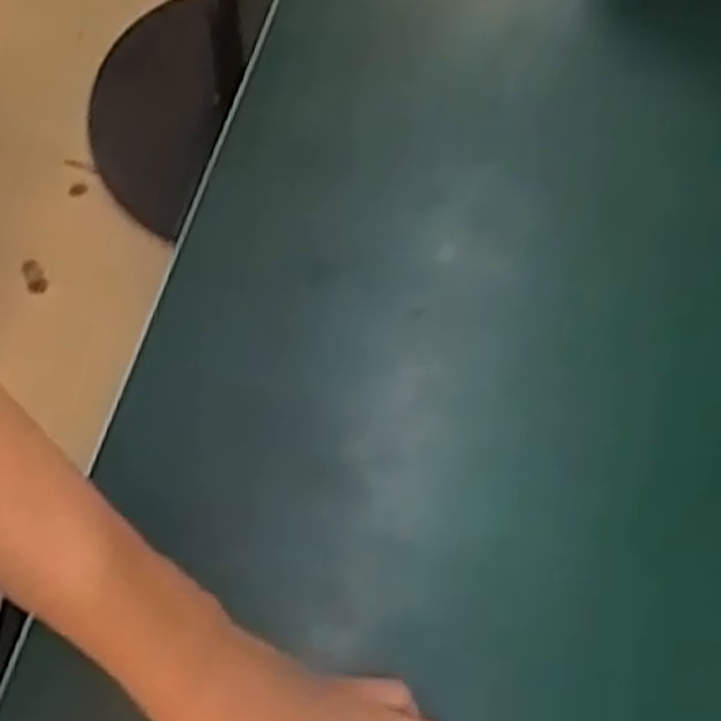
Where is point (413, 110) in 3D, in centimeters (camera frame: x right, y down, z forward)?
(3.1, -14.7, 63.9)

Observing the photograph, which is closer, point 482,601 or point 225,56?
point 482,601

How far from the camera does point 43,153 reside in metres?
1.43

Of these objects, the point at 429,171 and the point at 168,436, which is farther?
the point at 429,171

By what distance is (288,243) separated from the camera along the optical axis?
610 millimetres

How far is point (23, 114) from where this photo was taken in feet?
4.63

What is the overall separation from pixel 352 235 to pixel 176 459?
0.16 m

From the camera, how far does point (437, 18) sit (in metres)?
0.65

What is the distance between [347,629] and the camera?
623 millimetres

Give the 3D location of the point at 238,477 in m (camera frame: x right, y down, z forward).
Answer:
(-0.065, 0.062, 0.601)

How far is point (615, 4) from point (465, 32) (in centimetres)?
14.9

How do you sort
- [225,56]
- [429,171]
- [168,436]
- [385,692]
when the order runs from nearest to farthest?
[385,692], [168,436], [429,171], [225,56]

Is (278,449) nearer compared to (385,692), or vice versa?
(385,692)

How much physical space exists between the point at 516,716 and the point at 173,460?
0.24 metres

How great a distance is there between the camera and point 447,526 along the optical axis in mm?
630

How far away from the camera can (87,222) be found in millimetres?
1460

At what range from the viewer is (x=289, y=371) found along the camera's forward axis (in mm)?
608

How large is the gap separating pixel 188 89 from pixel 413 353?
0.82 meters

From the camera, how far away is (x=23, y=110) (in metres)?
1.41

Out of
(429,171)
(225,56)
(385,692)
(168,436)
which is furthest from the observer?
(225,56)

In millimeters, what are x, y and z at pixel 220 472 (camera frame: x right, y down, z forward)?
(-75, 59, 596)

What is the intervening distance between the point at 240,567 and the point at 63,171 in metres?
0.96

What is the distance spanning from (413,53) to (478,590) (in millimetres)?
313
